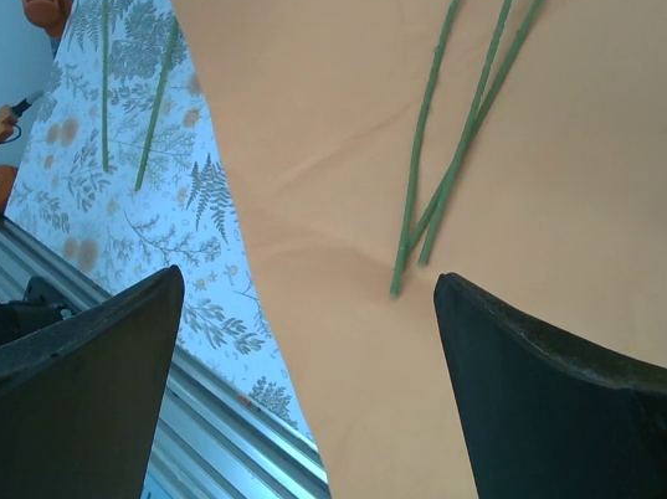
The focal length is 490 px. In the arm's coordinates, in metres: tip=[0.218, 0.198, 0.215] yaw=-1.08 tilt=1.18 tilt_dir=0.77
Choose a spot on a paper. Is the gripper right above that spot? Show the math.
Paper: at (576, 217)
Where the gripper would land: (488, 309)
Gap right in the picture ≈ 0.056 m
Gap up in the picture ≈ 0.053 m
Picture right, in the arm's axes = (cos(yaw), sin(yaw)) = (cos(-1.08), sin(-1.08)) = (0.471, -0.882)
Picture up, in the arm's axes = (-sin(yaw), cos(yaw)) = (0.882, 0.471)
Move = gap right × picture right + gap up × picture up = 0.056 × (0.471, -0.882) + 0.053 × (0.882, 0.471) = (0.073, -0.024) m
Goal = tip + move = (0.218, 0.198) + (0.073, -0.024) = (0.291, 0.174) m
Distance to move = √(0.073² + (-0.024)²) = 0.077 m
Lined up (within 0.02 m)? 0.077 ≥ 0.02, so no
